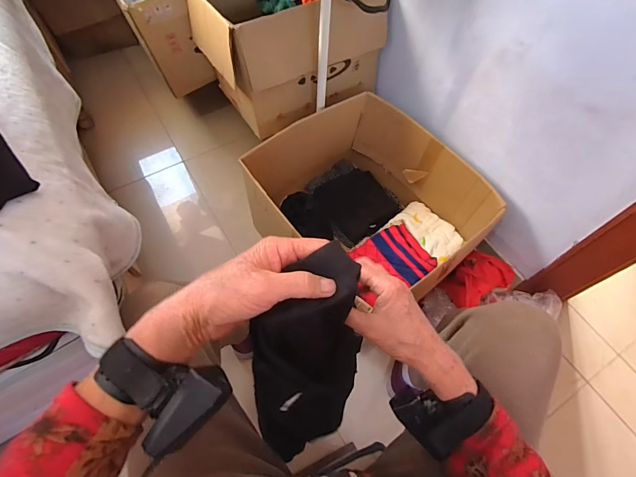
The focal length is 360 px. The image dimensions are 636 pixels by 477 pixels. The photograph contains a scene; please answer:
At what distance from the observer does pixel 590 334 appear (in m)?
0.92

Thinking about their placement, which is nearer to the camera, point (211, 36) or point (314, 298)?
point (314, 298)

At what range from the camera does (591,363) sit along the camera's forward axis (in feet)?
2.91

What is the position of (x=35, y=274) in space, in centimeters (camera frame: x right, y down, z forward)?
(-28.2, 3.5, 35.9)

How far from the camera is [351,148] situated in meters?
1.09

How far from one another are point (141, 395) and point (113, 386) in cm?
2.5

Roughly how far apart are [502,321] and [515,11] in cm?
54.6

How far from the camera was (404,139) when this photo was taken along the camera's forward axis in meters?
0.93

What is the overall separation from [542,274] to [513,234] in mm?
111

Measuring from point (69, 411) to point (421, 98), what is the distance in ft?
3.05

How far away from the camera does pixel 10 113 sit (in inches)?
17.47

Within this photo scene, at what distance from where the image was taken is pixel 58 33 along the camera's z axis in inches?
47.49

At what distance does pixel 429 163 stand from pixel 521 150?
0.21 m

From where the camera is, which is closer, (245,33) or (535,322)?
(535,322)

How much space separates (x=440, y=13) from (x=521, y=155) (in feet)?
1.14

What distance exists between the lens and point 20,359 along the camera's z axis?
50.0cm

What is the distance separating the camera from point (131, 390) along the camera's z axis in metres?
0.24

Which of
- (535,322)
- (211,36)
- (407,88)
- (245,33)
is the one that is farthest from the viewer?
(407,88)

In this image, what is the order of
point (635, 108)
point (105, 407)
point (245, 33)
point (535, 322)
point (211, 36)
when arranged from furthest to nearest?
point (211, 36) > point (245, 33) > point (635, 108) > point (535, 322) > point (105, 407)

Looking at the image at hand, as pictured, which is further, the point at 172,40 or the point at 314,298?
the point at 172,40

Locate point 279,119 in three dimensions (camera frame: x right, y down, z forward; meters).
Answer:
(-0.102, -0.315, 0.949)

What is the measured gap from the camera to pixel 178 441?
265 millimetres

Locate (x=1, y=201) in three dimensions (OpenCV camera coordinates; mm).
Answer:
(-320, -38, 365)
